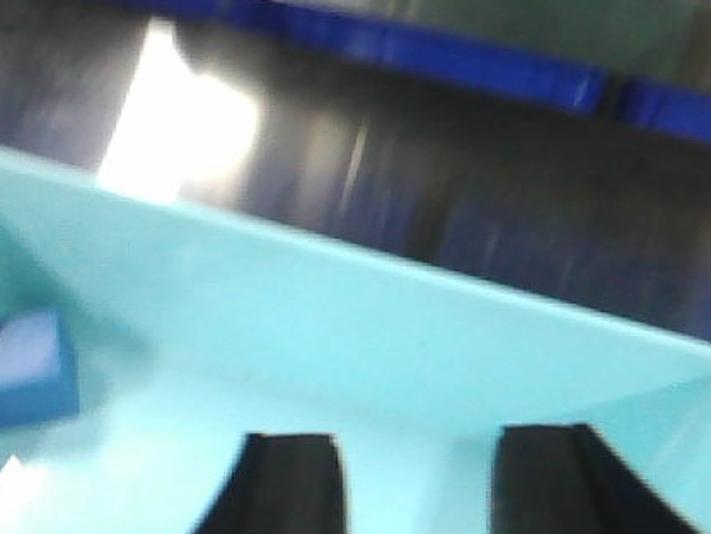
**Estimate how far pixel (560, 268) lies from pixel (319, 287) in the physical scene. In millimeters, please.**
178 millimeters

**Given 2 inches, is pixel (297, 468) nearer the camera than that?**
No

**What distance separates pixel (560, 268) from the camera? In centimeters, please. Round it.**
45 centimeters

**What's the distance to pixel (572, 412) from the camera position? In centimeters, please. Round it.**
33 centimeters

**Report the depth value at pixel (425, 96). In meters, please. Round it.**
0.55 meters

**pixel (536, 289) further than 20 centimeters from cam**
Yes

